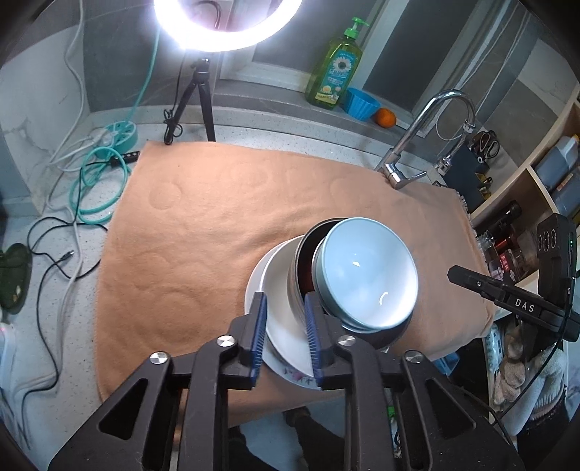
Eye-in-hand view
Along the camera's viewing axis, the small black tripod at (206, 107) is 13.4 inches out.
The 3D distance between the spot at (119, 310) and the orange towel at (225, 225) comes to 7.4 inches.
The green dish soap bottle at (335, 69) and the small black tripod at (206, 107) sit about 12.7 inches from each other.
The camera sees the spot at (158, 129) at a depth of 16.7 inches.
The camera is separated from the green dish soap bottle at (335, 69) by 16.2 inches.
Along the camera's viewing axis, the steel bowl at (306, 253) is 7.8 inches out.
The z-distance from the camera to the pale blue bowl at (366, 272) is 7.7 inches.
